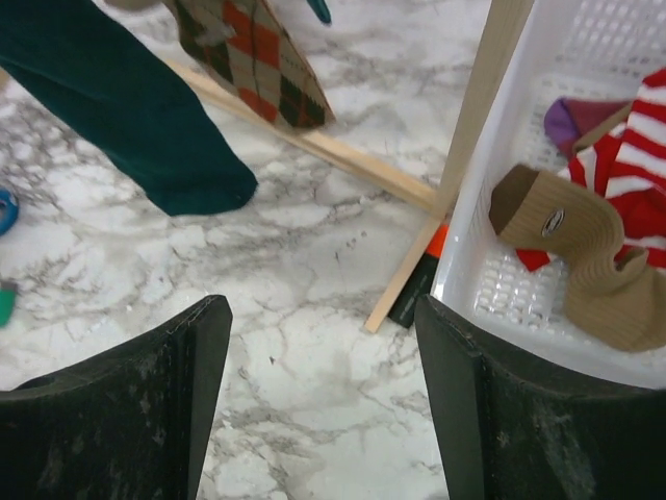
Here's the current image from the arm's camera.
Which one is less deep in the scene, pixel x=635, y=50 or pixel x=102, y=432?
Pixel x=102, y=432.
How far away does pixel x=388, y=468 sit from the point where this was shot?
368 mm.
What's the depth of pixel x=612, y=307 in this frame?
325 mm.
